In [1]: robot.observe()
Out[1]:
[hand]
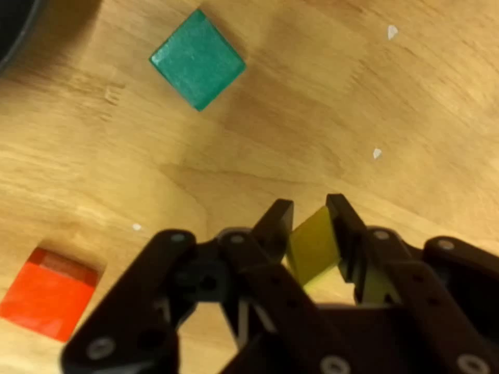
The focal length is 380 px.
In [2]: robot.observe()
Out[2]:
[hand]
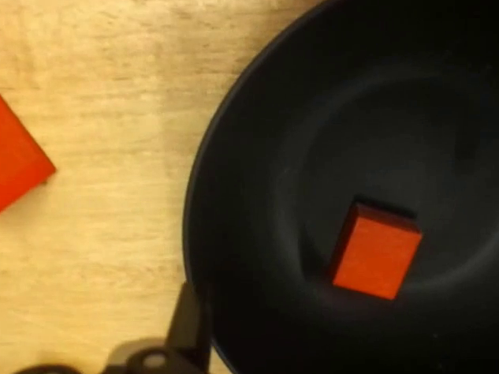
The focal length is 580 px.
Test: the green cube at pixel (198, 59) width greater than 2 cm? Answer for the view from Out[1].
Yes.
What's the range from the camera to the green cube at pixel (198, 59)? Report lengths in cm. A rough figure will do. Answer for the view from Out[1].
About 18 cm.
